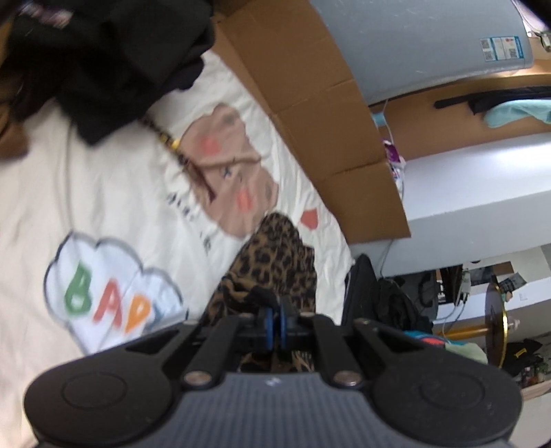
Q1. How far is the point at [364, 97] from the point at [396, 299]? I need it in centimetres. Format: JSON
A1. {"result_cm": 61.0}

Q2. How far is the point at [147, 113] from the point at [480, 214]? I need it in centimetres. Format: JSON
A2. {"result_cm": 77.3}

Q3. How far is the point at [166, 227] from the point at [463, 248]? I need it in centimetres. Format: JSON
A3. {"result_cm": 77.5}

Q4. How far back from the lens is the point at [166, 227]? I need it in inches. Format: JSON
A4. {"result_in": 10.2}

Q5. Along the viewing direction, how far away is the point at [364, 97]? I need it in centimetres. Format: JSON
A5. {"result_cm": 55.5}

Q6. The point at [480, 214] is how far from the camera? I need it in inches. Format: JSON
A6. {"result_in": 20.9}

